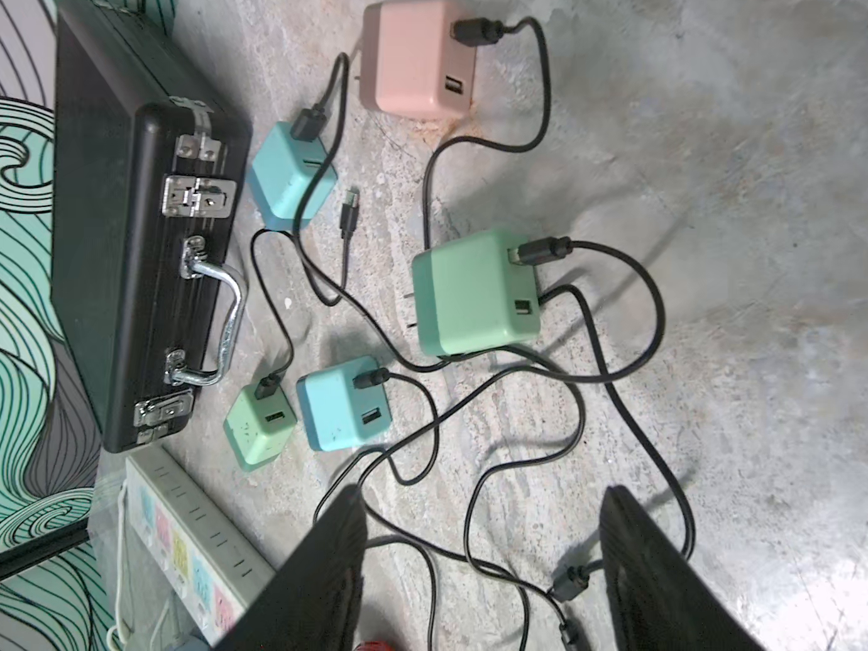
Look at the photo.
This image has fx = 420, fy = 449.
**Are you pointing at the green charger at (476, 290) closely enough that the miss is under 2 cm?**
Yes

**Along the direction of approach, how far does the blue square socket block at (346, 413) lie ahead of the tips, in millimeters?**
103 mm

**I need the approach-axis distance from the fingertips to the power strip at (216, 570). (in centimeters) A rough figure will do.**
13 cm

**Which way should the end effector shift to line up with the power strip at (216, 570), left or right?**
Left

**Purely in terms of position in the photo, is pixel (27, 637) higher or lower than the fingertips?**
Lower

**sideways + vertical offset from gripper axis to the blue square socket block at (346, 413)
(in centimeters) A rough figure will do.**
Left by 7 cm, down by 7 cm

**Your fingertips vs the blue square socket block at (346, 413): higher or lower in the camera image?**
Lower

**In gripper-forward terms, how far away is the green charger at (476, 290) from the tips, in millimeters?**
80 mm

